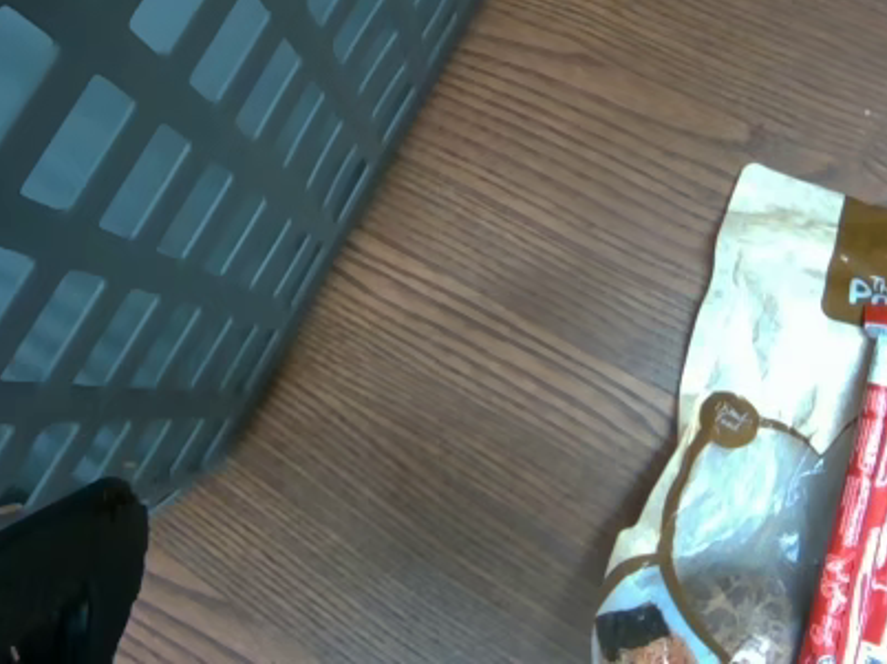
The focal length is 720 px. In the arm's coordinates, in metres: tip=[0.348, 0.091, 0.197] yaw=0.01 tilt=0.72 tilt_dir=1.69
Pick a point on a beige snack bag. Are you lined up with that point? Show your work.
Beige snack bag: at (821, 254)
Spot straight below the gripper: (555, 478)
Gap right in the image ≈ 0.111 m
Gap up in the image ≈ 0.090 m
Image right, in the arm's axes = (cos(yaw), sin(yaw)) = (cos(0.01), sin(0.01)) = (1.000, 0.010)
Image up, in the arm's axes = (-sin(yaw), cos(yaw)) = (-0.010, 1.000)
Move = gap right × image right + gap up × image up = 0.111 × (1.000, 0.010) + 0.090 × (-0.010, 1.000) = (0.110, 0.091) m
New position = tip + move = (0.348, 0.091) + (0.110, 0.091) = (0.458, 0.182) m
Distance to move = √(0.110² + 0.091²) = 0.143 m
Lined up (within 0.02 m)? 0.143 ≥ 0.02, so no
